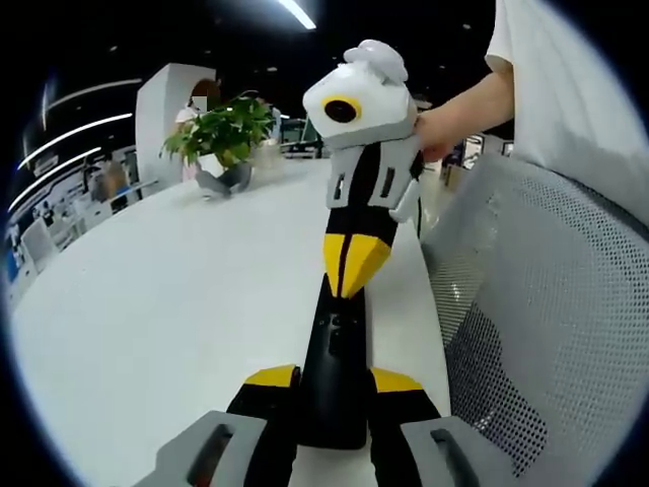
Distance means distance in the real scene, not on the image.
The distance separating the spot at pixel <212, 265> and the spot at pixel <275, 183> is roughly 470 mm.
The distance from the spot at pixel <242, 225> to the spot at pixel <267, 151> is 370 mm.
From the viewpoint of this photo, the spot at pixel <332, 103> is 120 mm away.
Measured from the camera, the closer of the spot at pixel <242, 225> and the spot at pixel <489, 330> is the spot at pixel <489, 330>.
The vector from the spot at pixel <371, 306> to the spot at pixel <332, 103> has a length of 164 mm.
The camera is separated from the spot at pixel <212, 265> by 228 mm.
